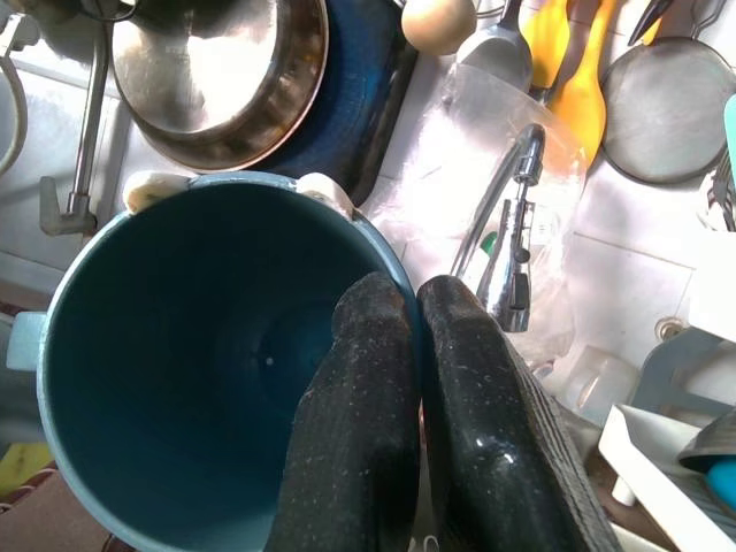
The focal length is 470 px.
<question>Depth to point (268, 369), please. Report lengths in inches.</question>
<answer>6.8 inches</answer>
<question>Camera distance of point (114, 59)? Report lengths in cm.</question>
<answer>52.4 centimetres</answer>
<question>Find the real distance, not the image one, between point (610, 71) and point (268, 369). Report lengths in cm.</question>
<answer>55.2 centimetres</answer>
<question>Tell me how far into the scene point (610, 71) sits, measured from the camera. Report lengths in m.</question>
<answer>0.537 metres</answer>
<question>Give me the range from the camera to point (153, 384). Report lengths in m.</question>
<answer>0.130 metres</answer>
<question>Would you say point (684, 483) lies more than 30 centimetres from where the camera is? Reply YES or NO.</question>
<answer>YES</answer>
